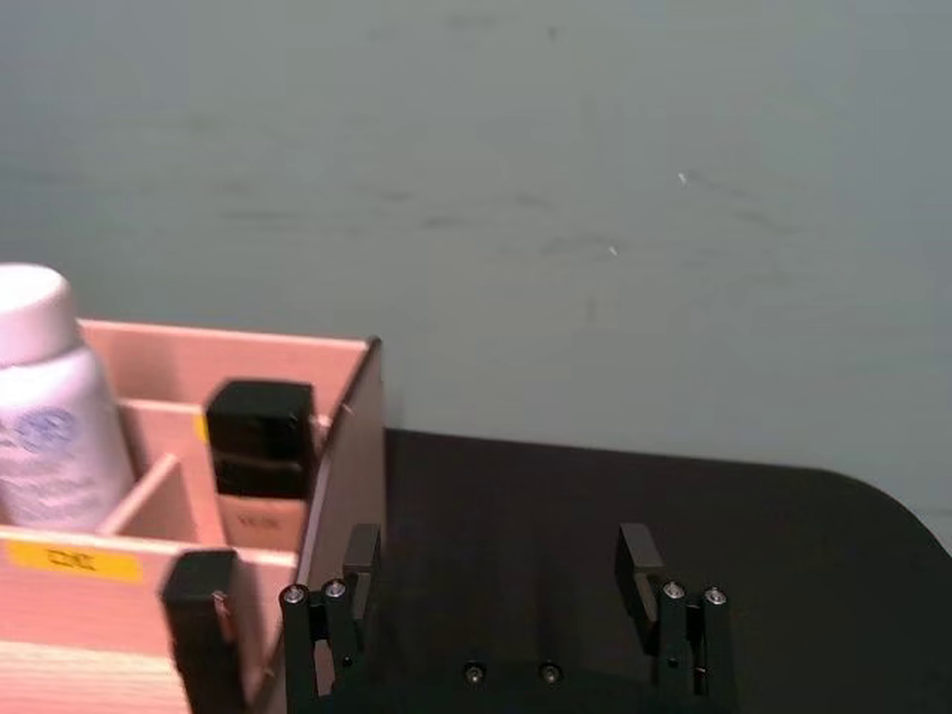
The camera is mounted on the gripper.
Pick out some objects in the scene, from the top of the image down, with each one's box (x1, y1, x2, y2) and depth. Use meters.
- white bottle: [0, 263, 134, 531]; 0.217 m
- pink organizer box: [0, 321, 385, 714]; 0.228 m
- foundation bottle black cap: [205, 379, 315, 500]; 0.220 m

